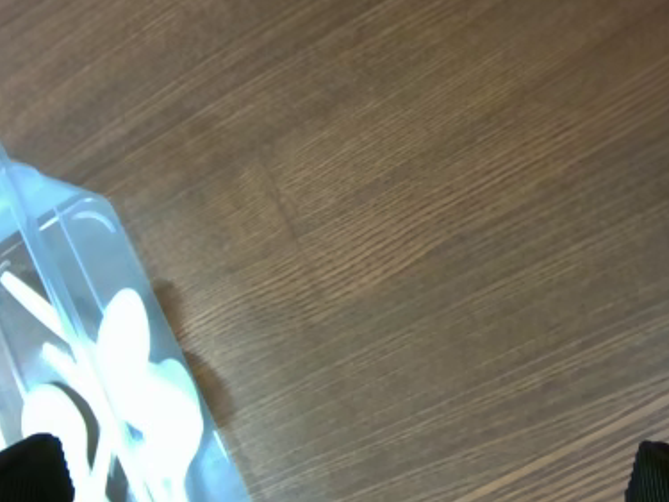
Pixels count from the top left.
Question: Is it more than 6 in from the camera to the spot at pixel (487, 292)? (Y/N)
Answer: Y

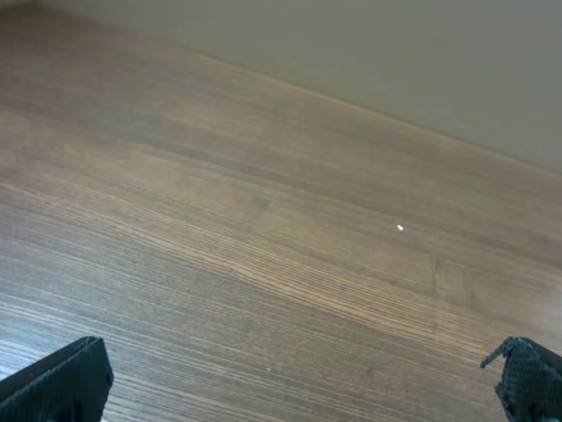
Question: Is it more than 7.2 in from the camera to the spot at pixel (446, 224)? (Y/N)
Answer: Y

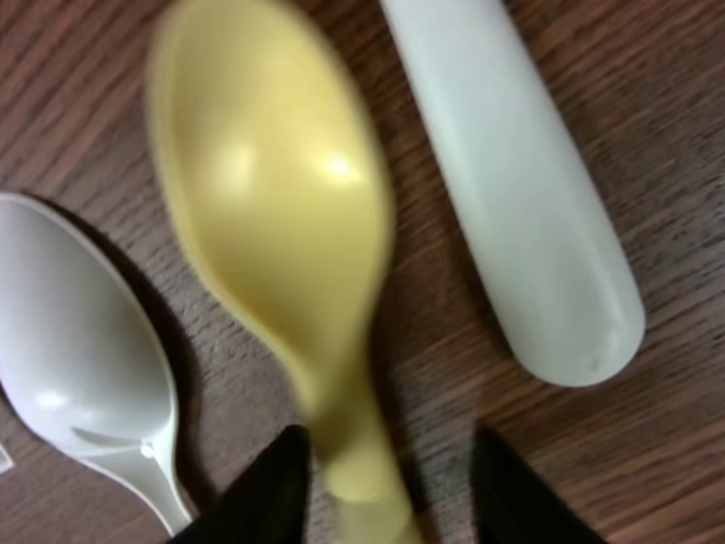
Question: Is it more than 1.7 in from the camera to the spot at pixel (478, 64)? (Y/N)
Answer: Y

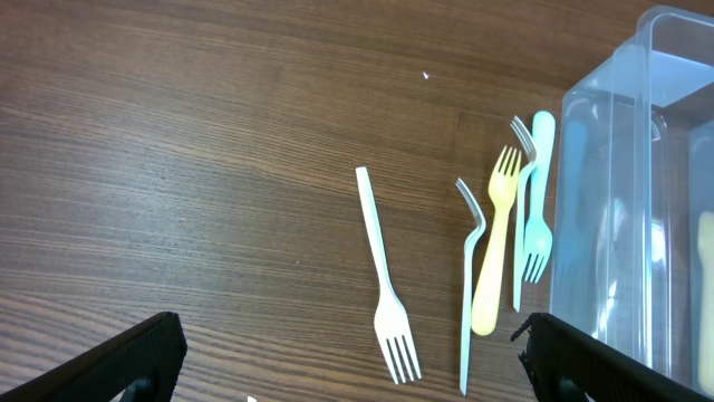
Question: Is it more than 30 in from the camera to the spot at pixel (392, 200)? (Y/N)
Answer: N

